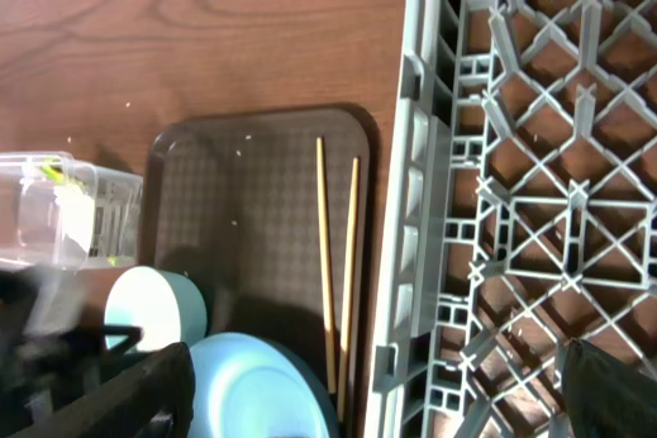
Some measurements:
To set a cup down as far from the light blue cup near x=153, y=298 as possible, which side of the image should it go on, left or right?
right

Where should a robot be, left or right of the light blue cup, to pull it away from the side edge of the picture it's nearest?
right

